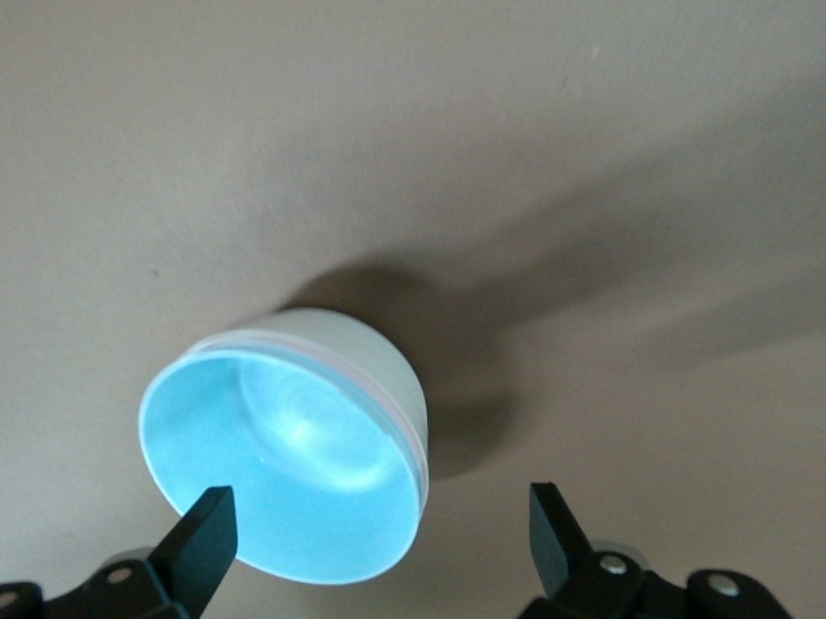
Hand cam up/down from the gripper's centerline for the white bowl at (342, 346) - Up.
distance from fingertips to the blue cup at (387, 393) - 1.4 inches.
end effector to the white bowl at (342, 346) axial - 1.1 inches.
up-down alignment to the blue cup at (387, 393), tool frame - 1.1 inches up.
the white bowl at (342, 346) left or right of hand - Left.
